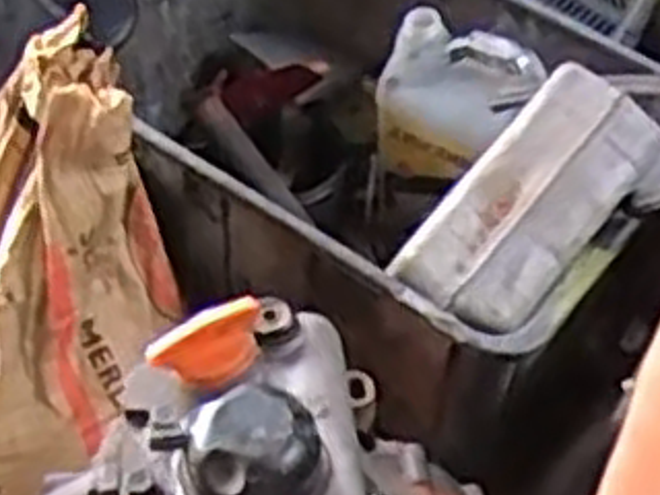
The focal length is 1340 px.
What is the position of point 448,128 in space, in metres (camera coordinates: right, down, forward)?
(0.125, -0.126, 1.431)

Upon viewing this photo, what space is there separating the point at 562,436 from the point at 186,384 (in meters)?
0.79

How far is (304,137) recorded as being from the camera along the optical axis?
61.71 inches

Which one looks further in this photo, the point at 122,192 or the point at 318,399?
the point at 122,192

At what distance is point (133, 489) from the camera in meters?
0.85

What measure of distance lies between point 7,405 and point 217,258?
0.933ft

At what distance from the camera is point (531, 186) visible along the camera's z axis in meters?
1.23

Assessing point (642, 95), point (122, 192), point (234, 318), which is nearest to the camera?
point (234, 318)

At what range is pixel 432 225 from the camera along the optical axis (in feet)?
4.00

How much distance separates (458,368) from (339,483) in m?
0.55

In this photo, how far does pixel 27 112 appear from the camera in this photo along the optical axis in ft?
3.84

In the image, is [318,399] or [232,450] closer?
[232,450]

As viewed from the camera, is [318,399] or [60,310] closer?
[318,399]

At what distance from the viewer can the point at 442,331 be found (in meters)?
1.20

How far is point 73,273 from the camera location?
3.994 ft

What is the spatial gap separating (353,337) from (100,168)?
0.28 metres

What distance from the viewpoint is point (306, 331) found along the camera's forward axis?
33.26 inches

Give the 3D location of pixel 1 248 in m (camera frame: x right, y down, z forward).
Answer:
(-0.299, 0.001, 1.199)

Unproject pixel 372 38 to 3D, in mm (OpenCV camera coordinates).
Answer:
(49, -243, 1563)

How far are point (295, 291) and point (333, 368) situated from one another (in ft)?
1.78

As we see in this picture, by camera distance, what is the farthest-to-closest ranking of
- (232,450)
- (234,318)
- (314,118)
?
(314,118) > (234,318) > (232,450)

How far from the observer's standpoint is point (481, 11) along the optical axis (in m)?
1.46

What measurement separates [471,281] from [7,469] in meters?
0.47
